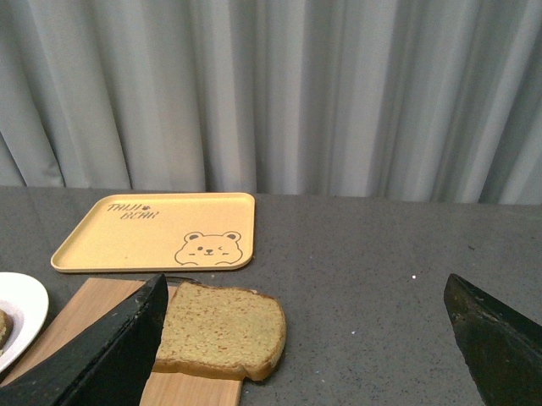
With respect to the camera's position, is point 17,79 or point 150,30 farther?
point 17,79

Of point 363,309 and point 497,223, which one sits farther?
point 497,223

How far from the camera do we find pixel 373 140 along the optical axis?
64.7cm

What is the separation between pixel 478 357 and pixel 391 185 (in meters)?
0.681

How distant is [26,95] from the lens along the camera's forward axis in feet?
2.123

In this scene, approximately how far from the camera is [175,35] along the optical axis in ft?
1.883

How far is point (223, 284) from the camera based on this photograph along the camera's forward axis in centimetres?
49.0

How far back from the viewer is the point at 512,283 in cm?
48.5

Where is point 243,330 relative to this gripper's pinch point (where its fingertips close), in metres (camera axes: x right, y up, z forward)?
(-0.039, -0.116, 0.278)

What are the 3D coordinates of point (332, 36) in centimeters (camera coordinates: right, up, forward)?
(10.9, 30.5, 59.8)

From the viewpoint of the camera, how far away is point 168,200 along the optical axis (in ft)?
2.316

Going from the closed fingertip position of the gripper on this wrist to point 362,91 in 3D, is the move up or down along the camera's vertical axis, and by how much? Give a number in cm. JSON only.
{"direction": "up", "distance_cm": 23.5}

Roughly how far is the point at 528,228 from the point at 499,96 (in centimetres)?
24.4

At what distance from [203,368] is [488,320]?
0.321m

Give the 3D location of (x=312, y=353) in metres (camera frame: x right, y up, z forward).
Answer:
(0.048, -0.169, 0.386)

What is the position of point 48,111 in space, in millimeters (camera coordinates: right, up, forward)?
(-442, 191, 664)

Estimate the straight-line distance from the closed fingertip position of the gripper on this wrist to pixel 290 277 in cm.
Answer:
40.7

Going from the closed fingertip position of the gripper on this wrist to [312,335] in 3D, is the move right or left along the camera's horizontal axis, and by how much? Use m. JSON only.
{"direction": "right", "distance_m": 0.043}

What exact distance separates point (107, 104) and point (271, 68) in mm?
323

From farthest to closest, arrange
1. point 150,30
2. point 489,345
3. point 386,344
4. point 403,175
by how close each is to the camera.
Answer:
point 403,175
point 150,30
point 386,344
point 489,345

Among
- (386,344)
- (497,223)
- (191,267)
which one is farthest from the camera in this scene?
(497,223)

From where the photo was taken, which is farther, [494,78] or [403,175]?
[403,175]

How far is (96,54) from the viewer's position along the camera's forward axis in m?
0.601

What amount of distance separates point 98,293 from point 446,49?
664 mm

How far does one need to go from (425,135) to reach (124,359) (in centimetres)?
68.0

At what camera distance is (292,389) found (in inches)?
13.73

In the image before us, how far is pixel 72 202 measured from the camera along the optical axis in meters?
0.703
